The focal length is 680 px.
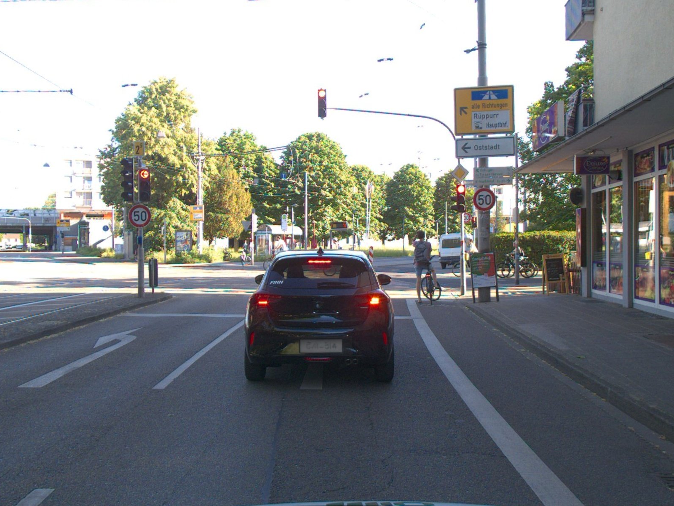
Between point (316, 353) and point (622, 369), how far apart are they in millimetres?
3496

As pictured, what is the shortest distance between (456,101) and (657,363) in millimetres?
11223

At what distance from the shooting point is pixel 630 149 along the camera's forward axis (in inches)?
549

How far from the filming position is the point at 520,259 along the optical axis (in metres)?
31.1

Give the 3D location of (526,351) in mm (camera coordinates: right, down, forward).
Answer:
(2741, 1360, 9810)

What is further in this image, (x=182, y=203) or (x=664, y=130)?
(x=182, y=203)

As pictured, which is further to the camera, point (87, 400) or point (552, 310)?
point (552, 310)

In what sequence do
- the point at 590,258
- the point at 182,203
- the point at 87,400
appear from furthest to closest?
1. the point at 182,203
2. the point at 590,258
3. the point at 87,400

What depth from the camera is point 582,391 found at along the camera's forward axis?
23.7 ft

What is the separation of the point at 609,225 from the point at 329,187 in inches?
2348

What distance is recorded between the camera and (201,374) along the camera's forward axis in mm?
8006

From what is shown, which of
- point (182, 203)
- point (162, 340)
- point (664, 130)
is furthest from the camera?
point (182, 203)

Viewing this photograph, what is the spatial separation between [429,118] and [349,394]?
15095mm

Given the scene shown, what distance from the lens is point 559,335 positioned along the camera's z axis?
10331 mm

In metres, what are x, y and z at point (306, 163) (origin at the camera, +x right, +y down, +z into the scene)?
(-3.37, -9.26, 73.85)

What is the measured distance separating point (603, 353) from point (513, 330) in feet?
9.58

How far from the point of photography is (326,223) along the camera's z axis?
7652 cm

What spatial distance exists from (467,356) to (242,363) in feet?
10.2

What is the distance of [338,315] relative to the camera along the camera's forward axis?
24.1ft

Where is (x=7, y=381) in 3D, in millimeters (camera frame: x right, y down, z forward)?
(-3681, 1366, 7646)

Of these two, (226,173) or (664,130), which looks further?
(226,173)

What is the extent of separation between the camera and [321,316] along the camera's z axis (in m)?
7.18

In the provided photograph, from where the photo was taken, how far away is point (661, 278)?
12.6 m
